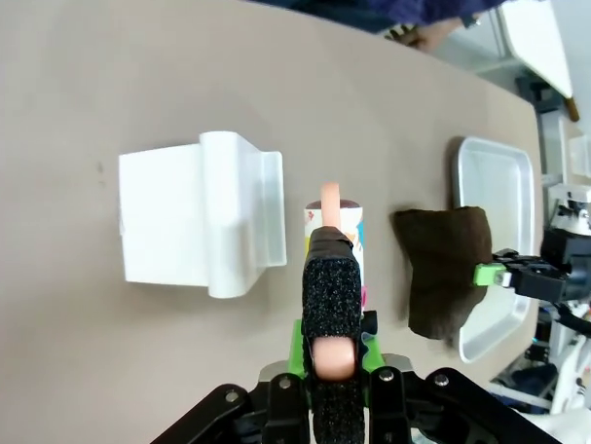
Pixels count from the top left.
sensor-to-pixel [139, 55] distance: 26.6 cm
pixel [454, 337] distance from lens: 50.9 cm
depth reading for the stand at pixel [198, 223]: 25.1 cm
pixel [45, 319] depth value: 24.0 cm
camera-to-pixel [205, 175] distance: 23.5 cm
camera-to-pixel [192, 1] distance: 28.3 cm
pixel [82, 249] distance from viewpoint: 25.7 cm
